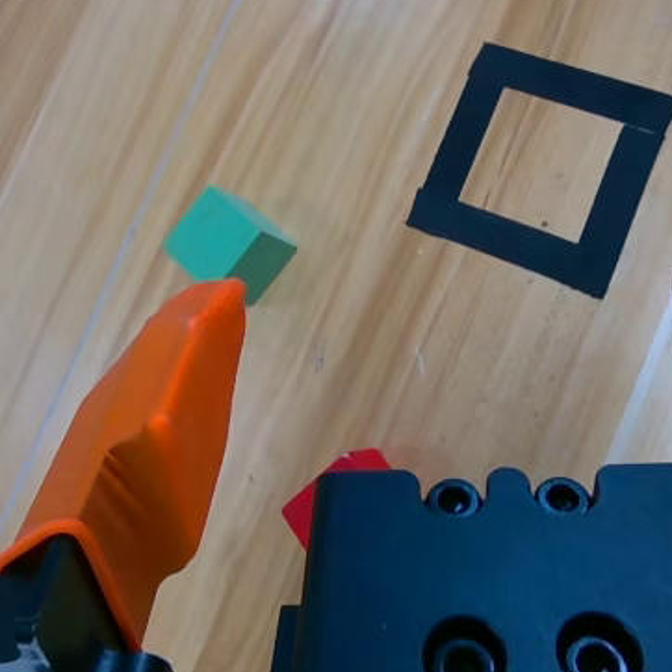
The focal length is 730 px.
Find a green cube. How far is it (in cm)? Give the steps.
Position in the image: (223, 240)
Edges: (186, 212), (271, 282)
Apparent size = √((271 − 186)² + (282 − 212)²) = 110 px
Actual size ≈ 5.4 cm
Distance = focal length × actual size / apparent size = 730 × 5.4 / 110 = 35.8 cm
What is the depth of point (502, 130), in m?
0.362
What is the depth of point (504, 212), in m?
0.354
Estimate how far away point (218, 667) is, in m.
0.353
